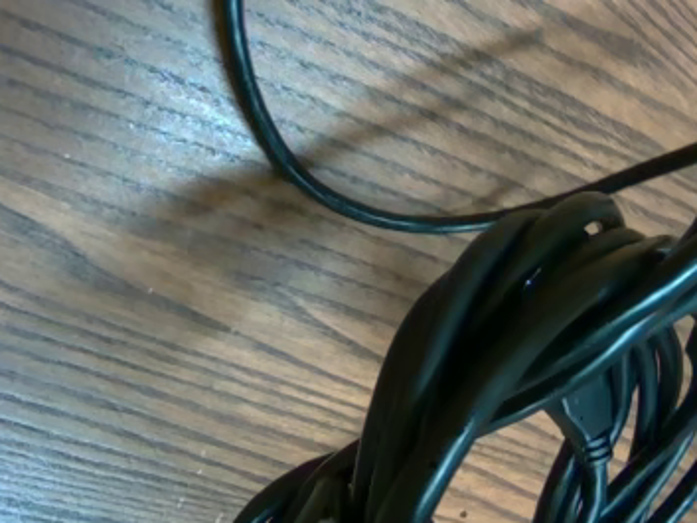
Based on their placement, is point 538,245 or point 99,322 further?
point 99,322

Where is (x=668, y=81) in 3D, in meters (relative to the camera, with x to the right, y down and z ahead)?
(0.109, -0.061, 0.215)

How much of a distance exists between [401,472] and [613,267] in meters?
0.039

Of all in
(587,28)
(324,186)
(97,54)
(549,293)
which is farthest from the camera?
(587,28)

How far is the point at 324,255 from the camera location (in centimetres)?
18.0

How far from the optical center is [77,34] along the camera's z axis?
0.482ft

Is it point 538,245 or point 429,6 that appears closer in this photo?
point 538,245

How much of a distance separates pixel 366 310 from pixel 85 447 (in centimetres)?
8.3

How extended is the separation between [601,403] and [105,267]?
0.118 m

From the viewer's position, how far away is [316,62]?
0.552 ft

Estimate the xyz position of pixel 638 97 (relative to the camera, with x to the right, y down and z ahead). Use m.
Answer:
(0.097, -0.055, 0.212)

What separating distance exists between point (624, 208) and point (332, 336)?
0.113 meters

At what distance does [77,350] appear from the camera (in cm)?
15.9

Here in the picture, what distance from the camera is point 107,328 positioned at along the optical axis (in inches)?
6.35

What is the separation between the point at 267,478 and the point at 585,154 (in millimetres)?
143

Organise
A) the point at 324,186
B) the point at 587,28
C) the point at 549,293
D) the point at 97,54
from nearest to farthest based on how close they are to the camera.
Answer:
1. the point at 549,293
2. the point at 97,54
3. the point at 324,186
4. the point at 587,28

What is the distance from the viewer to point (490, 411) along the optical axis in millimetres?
77

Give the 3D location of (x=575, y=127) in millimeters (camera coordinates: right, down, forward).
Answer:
(73, -43, 204)

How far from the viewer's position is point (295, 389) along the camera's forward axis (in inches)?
7.24

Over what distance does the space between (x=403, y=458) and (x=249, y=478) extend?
119 mm

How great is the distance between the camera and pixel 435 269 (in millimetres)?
194

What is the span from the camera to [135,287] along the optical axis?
162mm

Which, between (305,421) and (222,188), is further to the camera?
(305,421)
